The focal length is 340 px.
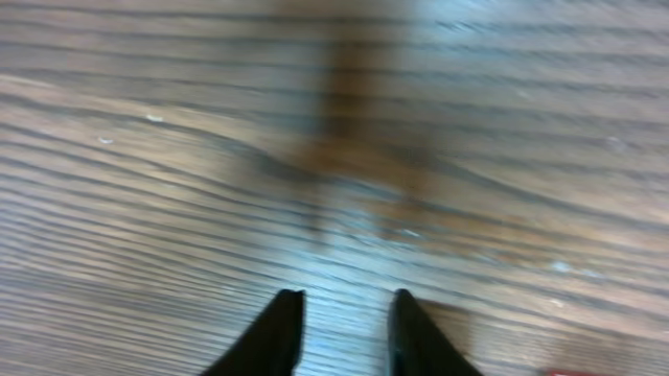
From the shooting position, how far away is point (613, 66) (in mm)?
90

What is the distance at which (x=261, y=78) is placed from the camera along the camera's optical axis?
9.7cm

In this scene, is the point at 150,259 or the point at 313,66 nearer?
the point at 313,66

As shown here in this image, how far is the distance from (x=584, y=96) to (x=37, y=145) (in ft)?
0.552

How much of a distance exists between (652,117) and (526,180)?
0.036m

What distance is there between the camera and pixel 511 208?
106 millimetres

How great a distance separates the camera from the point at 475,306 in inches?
4.69

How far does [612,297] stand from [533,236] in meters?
0.037

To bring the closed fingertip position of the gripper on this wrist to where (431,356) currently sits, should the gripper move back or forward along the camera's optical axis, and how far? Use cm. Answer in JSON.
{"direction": "back", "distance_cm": 3.5}

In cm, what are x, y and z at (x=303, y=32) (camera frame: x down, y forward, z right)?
(-4.3, 9.2, -0.9)

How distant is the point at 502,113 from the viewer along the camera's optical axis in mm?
96

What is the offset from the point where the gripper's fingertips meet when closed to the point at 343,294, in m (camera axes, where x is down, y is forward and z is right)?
(0.004, 0.026, 0.004)

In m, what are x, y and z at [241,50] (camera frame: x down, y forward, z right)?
(-0.039, 0.095, -0.026)

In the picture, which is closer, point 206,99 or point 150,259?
point 206,99

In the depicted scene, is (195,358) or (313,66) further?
(195,358)

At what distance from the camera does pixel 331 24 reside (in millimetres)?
91

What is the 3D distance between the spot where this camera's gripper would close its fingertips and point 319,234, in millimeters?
27

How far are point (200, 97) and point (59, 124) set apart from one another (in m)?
0.049

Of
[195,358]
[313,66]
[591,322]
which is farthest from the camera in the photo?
[195,358]

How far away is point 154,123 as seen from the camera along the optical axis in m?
0.104

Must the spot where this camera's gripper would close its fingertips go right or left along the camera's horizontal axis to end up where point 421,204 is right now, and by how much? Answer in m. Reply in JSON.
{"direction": "right", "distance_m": 0.028}

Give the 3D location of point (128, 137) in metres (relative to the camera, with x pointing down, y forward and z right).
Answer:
(-0.016, 0.107, -0.066)

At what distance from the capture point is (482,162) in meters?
0.102

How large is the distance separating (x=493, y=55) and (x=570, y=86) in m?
0.023

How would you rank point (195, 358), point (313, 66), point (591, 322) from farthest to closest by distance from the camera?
point (195, 358) → point (591, 322) → point (313, 66)

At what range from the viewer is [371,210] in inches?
4.30
